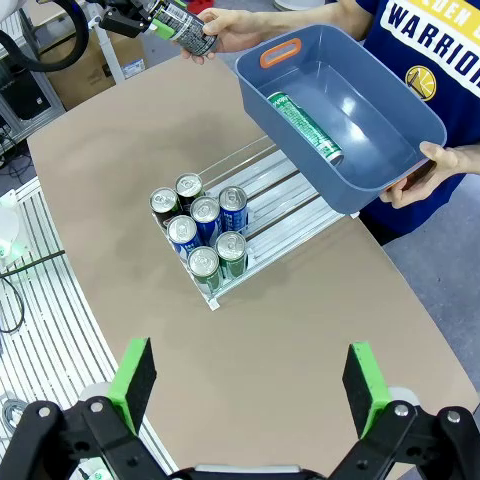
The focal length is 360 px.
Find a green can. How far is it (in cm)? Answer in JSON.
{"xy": [231, 244], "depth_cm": 59.8}
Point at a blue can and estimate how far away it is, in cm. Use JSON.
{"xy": [234, 200], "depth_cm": 62.8}
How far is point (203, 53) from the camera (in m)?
0.500
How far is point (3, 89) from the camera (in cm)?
179.2
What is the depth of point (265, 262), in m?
0.727
